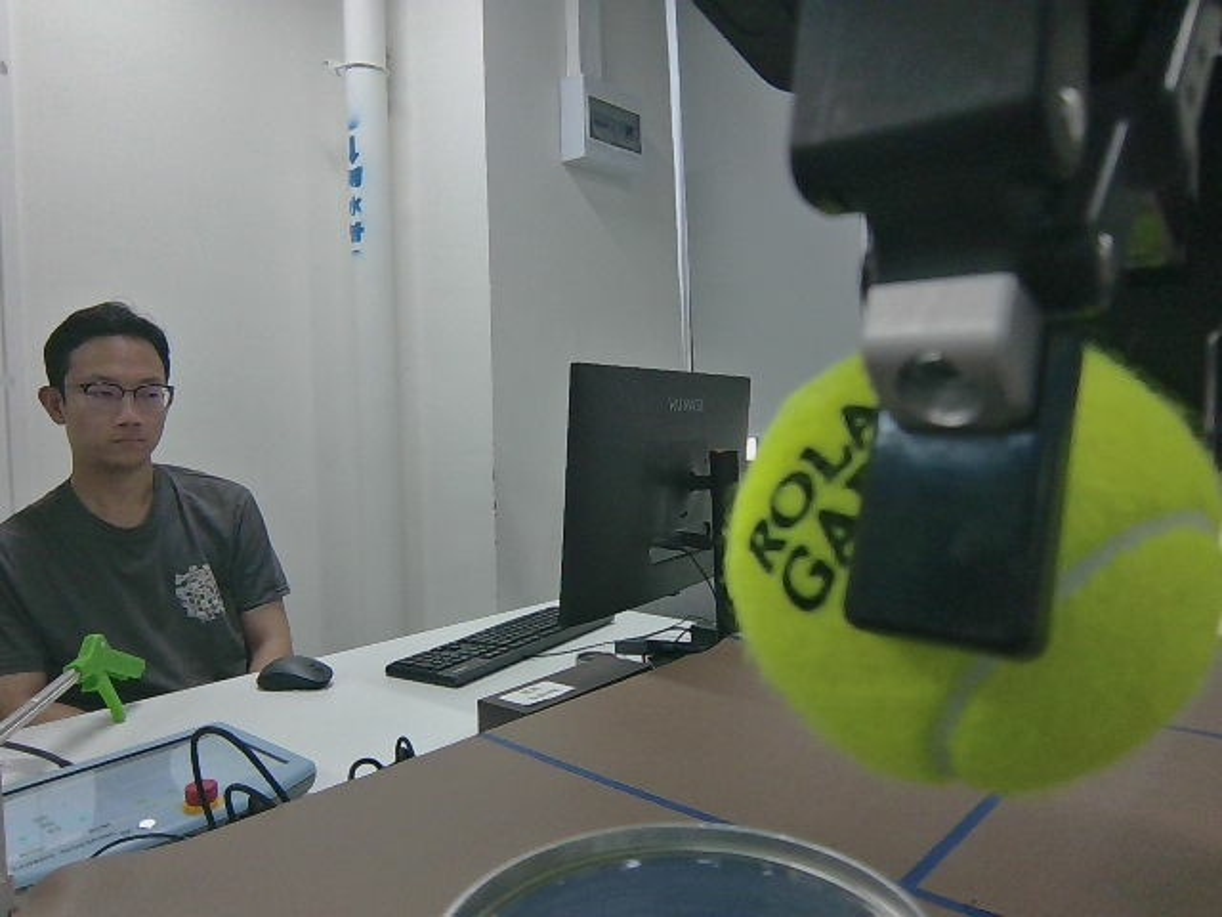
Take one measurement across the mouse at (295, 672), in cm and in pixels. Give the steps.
Real span: about 9.9 cm
Endpoints: (258, 674), (330, 671)
Span in pixels = sqrt((330 - 258)^2 + (674 - 671)^2) = 72 px
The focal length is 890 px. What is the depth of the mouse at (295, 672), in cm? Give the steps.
Distance = focal length * real span / span in pixels = 890 * 9.9 / 72 = 122.4 cm
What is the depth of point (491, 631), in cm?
151.3
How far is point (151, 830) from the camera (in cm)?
77.2
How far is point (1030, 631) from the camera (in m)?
0.089
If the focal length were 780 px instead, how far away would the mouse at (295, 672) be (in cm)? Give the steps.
Distance = focal length * real span / span in pixels = 780 * 9.9 / 72 = 107.2 cm
